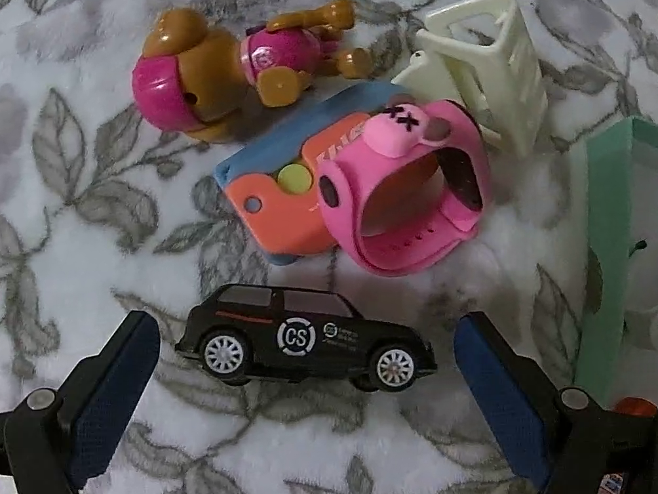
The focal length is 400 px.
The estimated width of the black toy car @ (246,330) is 2.4 centimetres.
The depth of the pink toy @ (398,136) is 8.7 centimetres.
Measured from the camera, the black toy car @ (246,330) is 9.7 centimetres away.
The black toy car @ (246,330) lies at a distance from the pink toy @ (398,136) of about 6.0 centimetres.
